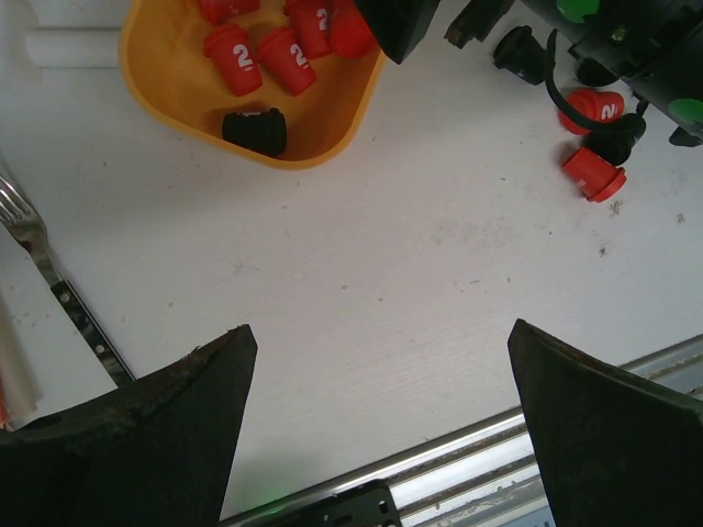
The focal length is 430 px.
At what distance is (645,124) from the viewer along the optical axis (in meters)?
0.363

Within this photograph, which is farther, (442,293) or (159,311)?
(442,293)

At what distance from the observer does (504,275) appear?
0.375m

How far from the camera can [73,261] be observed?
0.332 metres

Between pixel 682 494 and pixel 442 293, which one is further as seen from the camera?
pixel 442 293

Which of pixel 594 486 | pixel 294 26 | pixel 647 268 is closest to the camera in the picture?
pixel 594 486

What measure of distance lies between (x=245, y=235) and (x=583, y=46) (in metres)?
0.259

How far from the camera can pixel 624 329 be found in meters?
0.390

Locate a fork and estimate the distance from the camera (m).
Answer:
[33, 242], 0.326 m

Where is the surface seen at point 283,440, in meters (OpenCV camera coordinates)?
(-0.056, 0.146, 0.355)

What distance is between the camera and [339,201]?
35.6 cm

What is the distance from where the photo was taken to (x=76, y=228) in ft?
1.087

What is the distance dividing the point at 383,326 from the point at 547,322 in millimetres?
148

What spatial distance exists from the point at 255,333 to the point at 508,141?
27.0 centimetres

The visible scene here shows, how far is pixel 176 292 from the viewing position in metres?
0.342

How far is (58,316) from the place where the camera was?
33.0 centimetres

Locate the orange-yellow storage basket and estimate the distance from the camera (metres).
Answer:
[176, 99], 0.332 metres

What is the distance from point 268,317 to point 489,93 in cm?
26.7

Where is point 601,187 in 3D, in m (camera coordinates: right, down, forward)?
(0.207, -0.065, 0.354)
